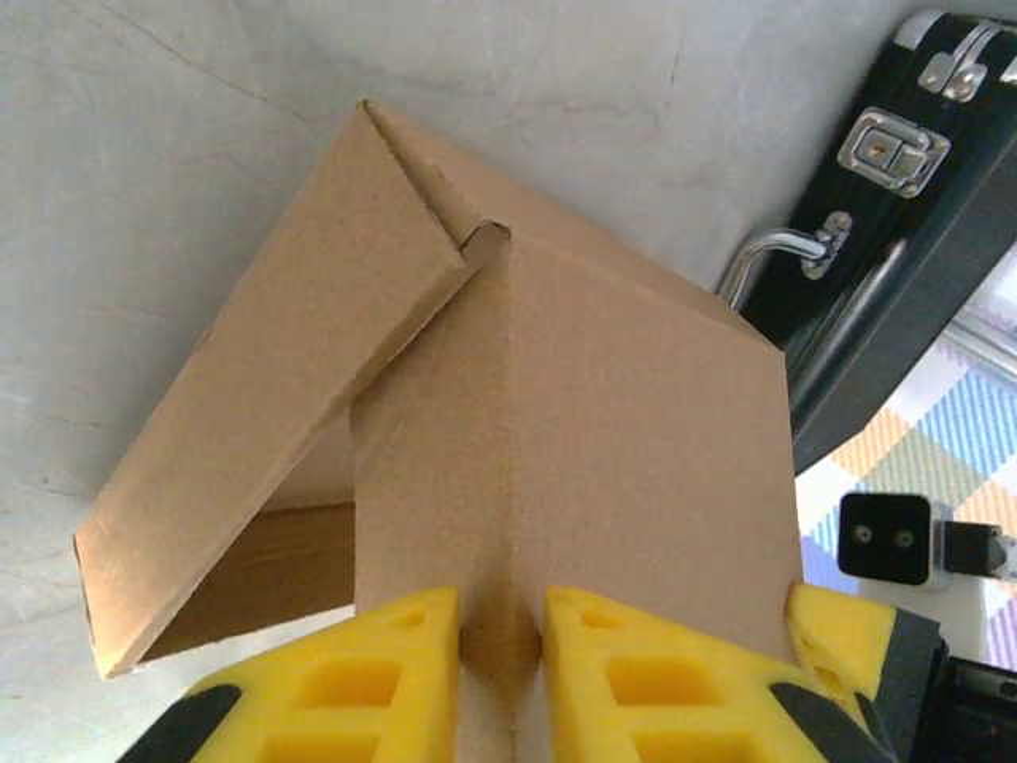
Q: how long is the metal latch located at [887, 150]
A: 3.9 centimeters
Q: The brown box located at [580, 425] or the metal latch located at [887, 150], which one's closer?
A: The brown box
